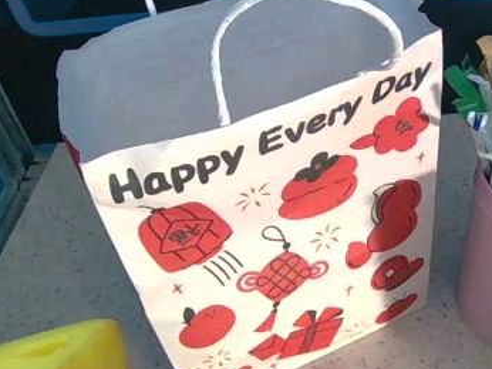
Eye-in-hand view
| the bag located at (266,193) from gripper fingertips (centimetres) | 22.2 |
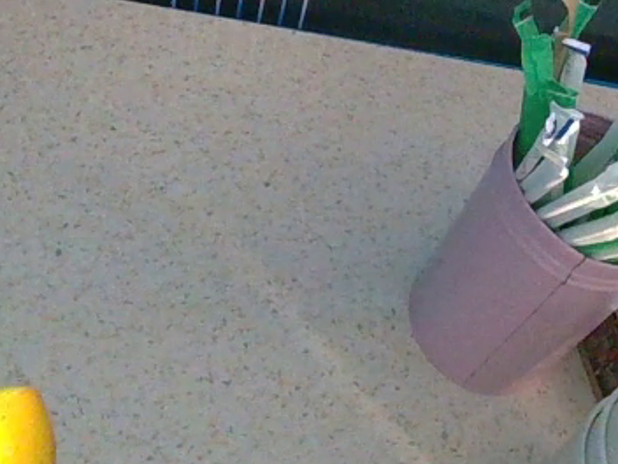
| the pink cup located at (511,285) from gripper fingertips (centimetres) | 26.7 |
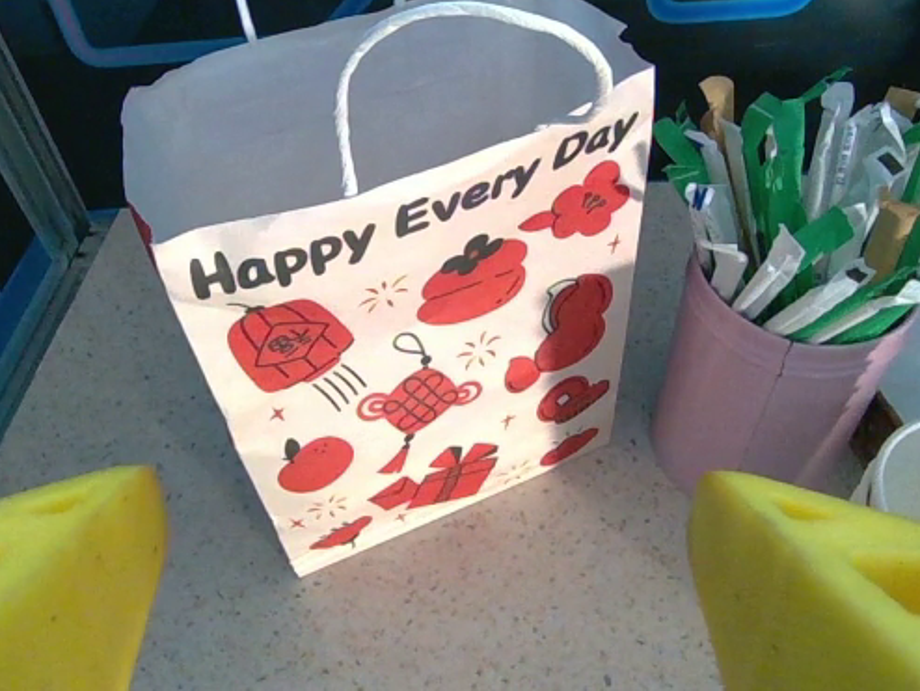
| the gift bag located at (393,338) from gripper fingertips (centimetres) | 23.0 |
